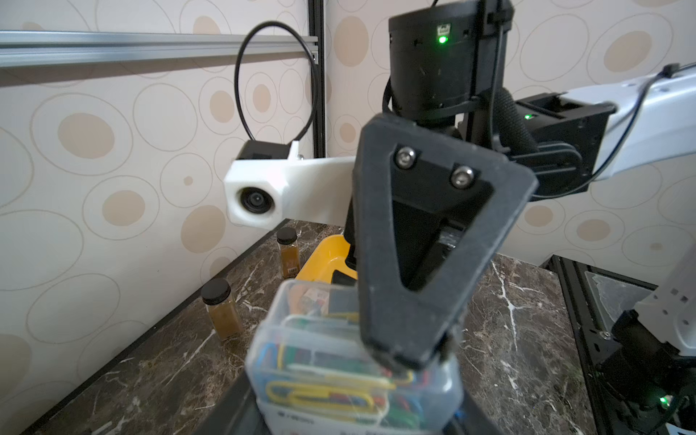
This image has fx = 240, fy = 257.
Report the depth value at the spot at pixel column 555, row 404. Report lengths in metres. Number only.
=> 0.382
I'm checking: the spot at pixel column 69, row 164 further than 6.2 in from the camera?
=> Yes
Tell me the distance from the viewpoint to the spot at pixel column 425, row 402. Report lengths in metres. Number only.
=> 0.055
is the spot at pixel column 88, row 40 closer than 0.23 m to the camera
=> No
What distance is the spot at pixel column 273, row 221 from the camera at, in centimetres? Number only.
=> 15.0
